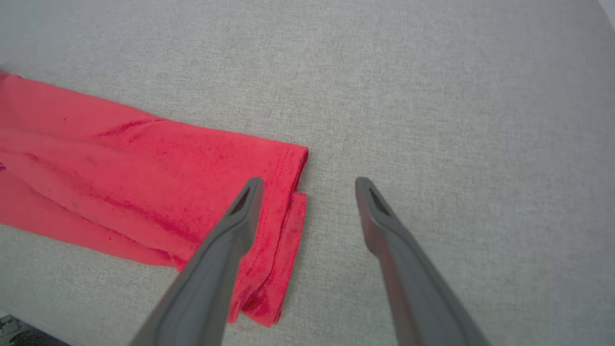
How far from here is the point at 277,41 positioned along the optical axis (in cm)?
23.2

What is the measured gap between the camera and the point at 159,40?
254mm

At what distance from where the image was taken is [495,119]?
186 mm

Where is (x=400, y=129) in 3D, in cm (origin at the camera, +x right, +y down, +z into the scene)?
(7.6, -3.3, 18.9)

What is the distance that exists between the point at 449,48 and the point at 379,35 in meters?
0.065

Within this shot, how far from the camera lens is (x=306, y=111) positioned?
20.1cm

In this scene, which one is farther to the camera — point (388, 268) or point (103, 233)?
point (103, 233)

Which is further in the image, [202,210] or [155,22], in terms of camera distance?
[155,22]

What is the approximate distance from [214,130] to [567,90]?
304 millimetres

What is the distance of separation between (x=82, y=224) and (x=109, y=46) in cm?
20.3

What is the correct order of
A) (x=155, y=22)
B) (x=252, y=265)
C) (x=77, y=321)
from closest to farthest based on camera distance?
(x=252, y=265) → (x=77, y=321) → (x=155, y=22)

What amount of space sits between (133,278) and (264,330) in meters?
0.112

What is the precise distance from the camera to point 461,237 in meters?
0.160

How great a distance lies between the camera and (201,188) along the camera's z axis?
0.598ft

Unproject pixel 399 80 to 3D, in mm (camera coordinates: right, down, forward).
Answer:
(81, -78, 204)

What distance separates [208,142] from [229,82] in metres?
0.065

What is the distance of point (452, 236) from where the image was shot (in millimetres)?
161

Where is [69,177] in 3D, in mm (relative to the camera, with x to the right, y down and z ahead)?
(-205, 7, 197)

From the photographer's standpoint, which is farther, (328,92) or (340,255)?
(328,92)

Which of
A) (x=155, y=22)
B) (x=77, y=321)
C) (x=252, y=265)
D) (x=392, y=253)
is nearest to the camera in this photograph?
(x=392, y=253)

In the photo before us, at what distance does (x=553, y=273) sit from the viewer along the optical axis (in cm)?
14.8

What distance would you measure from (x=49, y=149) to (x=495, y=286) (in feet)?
1.235

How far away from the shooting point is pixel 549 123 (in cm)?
18.1
